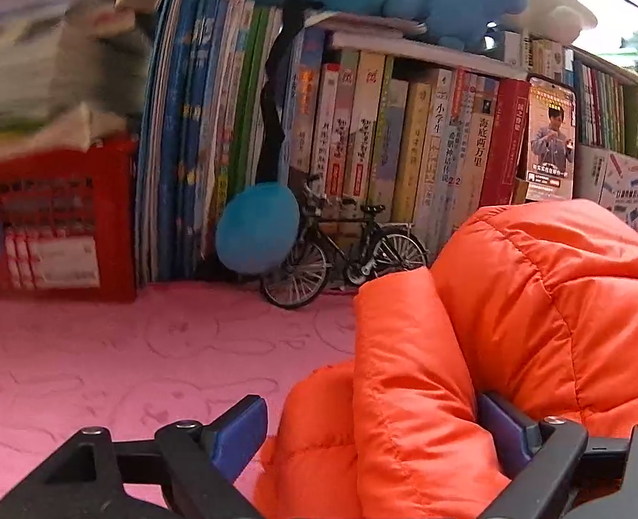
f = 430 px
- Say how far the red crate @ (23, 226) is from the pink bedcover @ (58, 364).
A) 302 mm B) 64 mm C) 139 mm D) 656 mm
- C
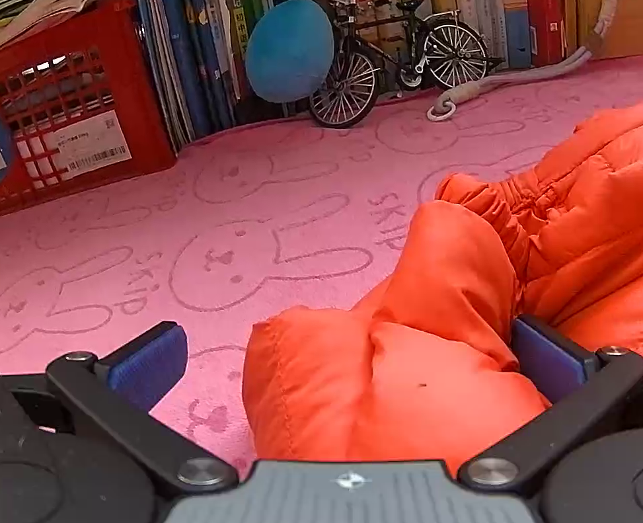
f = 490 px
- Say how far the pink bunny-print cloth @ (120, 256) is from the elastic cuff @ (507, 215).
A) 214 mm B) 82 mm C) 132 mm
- A
